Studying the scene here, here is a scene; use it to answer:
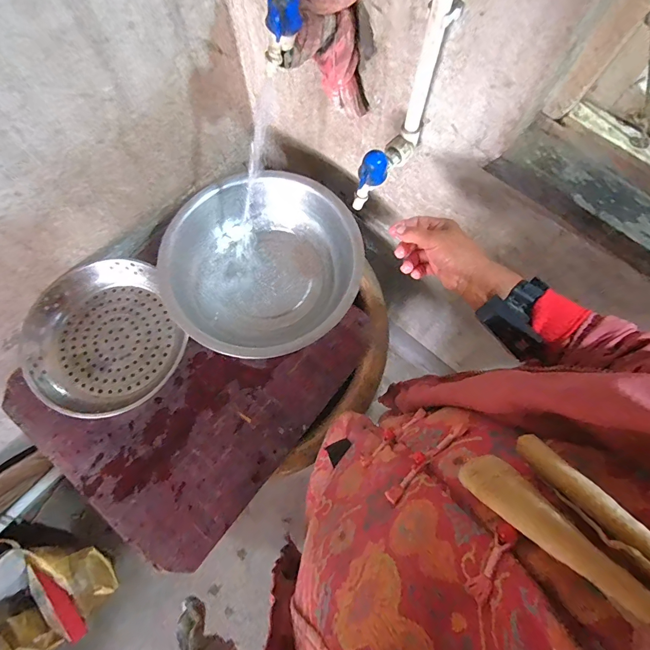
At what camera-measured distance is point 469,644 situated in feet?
0.640

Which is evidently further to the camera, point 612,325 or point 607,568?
point 612,325

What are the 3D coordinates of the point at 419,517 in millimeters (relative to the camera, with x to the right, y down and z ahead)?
(62, 128, 252)

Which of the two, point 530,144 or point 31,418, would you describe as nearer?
point 530,144

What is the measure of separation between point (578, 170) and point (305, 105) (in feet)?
1.615

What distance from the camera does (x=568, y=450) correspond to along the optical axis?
0.240 meters

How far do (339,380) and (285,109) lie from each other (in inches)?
22.30

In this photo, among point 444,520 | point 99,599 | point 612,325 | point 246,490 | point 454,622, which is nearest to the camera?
point 454,622

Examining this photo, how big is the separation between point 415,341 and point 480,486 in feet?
3.390

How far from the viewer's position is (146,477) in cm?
68.8

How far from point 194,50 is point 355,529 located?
76.9 cm

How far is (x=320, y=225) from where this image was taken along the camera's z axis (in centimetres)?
78.8

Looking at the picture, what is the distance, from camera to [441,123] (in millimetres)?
544

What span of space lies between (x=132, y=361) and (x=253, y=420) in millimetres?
271

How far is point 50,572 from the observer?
1076mm

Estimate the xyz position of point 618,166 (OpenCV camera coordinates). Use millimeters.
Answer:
(374, -202, 485)

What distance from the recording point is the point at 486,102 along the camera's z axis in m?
0.475

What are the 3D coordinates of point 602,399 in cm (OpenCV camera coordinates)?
(15.2, 4.1, 20.8)

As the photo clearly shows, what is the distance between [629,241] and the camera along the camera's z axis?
1.583 feet

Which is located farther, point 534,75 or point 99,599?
point 99,599

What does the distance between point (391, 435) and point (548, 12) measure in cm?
42.9

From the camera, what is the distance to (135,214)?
805 millimetres

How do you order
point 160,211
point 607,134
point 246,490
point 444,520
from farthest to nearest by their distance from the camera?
point 160,211
point 246,490
point 607,134
point 444,520
